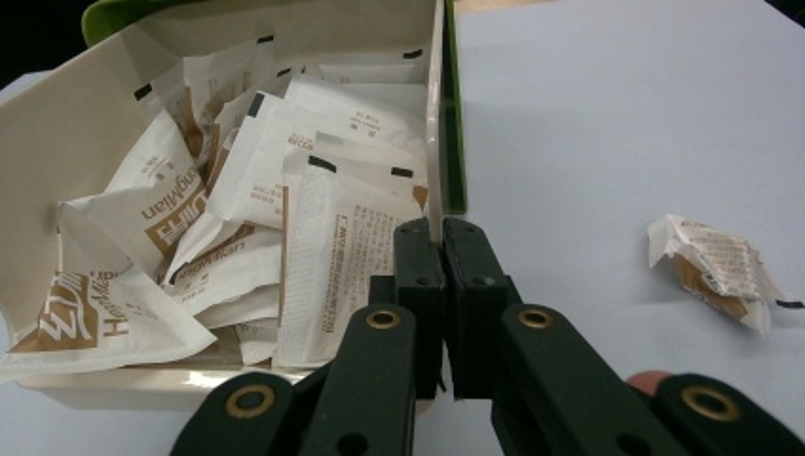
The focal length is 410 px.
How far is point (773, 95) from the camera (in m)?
0.255
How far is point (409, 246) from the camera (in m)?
0.091
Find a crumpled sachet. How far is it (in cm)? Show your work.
Position in the image: (714, 266)
Endpoints: (698, 295), (736, 236)
Span in the image = sqrt((736 - 698)^2 + (295 - 236)^2) = 70 px
Real span: about 2.7 cm
Depth = focal length * real span / span in the image = 410 * 2.7 / 70 = 15.8 cm
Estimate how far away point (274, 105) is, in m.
0.155
